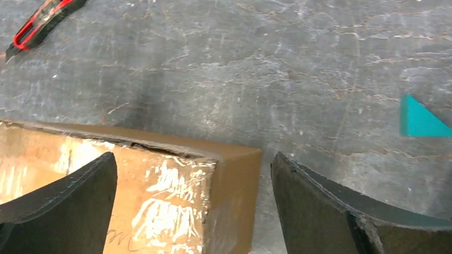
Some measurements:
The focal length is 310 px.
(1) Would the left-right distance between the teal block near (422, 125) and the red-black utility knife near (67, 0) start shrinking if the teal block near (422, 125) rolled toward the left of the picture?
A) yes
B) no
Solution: A
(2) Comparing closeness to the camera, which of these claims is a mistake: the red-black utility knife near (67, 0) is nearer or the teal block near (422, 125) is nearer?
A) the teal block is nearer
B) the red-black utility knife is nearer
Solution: B
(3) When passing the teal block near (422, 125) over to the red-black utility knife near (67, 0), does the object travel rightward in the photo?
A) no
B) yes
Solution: A
